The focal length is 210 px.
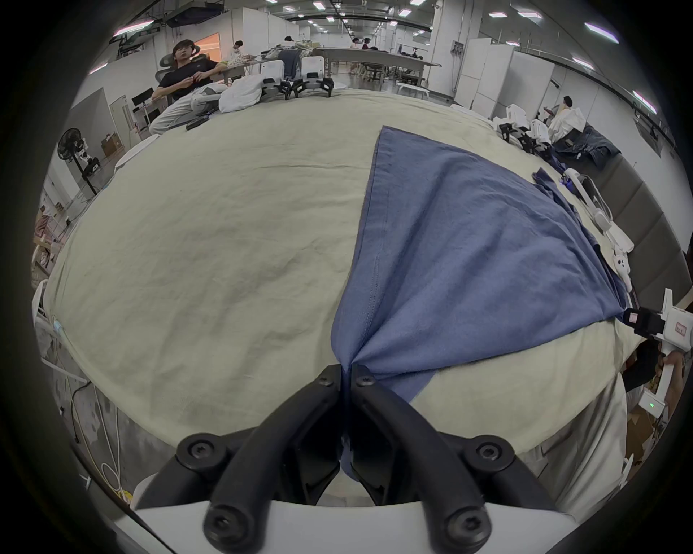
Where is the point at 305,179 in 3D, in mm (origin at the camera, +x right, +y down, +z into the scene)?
(-52, -122, 232)

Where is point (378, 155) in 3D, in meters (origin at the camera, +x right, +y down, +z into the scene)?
(0.048, -0.187, 0.276)

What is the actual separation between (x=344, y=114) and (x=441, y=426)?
1.955 feet

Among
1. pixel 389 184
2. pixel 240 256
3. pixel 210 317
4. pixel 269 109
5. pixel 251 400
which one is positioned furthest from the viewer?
pixel 269 109

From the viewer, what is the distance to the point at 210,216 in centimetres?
19.4

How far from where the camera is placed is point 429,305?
0.475 feet

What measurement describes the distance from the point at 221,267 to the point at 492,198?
14.43 inches

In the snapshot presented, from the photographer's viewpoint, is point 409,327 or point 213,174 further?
point 213,174

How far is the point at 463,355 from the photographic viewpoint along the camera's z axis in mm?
128

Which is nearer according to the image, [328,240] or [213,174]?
[328,240]

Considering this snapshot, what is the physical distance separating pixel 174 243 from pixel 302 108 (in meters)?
0.53

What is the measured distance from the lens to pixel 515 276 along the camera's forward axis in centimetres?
16.6

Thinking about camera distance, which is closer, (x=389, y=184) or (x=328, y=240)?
(x=328, y=240)

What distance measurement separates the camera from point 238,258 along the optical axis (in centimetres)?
16.6

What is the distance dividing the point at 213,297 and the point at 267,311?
52 mm

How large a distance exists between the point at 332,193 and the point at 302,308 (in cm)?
13.9

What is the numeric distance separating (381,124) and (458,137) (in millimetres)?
218

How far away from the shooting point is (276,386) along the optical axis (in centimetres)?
11.6

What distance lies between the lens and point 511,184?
293 mm

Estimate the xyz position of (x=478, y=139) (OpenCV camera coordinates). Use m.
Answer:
(0.389, -0.411, 0.433)

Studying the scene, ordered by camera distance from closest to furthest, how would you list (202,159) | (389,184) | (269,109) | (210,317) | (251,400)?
1. (251,400)
2. (210,317)
3. (389,184)
4. (202,159)
5. (269,109)

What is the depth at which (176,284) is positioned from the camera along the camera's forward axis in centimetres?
14.7

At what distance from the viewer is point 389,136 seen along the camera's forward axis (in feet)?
1.06
